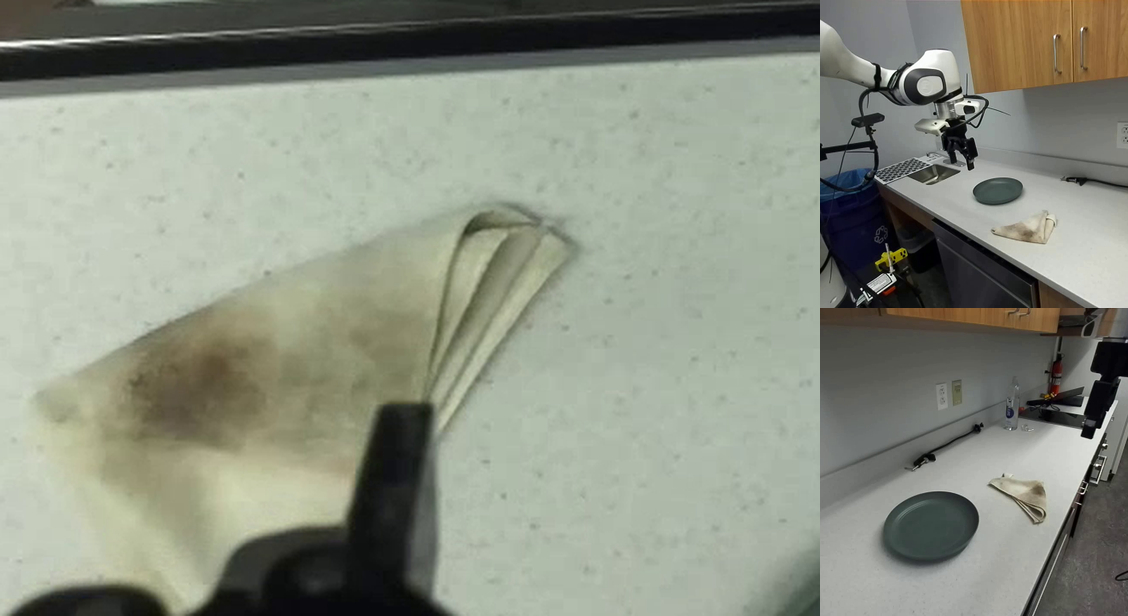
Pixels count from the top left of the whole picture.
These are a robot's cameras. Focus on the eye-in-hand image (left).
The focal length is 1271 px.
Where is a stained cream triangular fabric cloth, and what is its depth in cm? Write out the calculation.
Position in the image: (280, 370)
Edge pixels: (84, 510), (562, 272)
Apparent size = sqrt((562 - 84)**2 + (510 - 272)**2) = 534 px
Physical size ~ 19.5 cm
Distance = focal length * physical size / apparent size = 1271 * 19.5 / 534 = 46.4 cm
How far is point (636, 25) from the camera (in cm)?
48.7
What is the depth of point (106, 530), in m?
0.475
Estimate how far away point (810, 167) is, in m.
0.459
